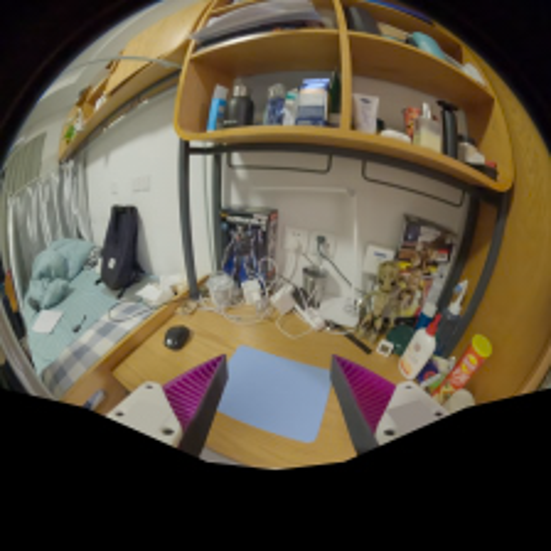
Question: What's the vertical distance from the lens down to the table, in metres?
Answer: 0.455 m

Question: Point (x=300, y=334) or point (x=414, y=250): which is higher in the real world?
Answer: point (x=414, y=250)

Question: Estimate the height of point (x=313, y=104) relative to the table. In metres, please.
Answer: 0.603 m

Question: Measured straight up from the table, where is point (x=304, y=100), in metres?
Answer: 0.615 m

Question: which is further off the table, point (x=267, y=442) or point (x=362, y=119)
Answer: point (x=362, y=119)

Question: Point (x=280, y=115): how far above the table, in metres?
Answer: 0.586 m

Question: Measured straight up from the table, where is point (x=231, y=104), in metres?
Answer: 0.624 m

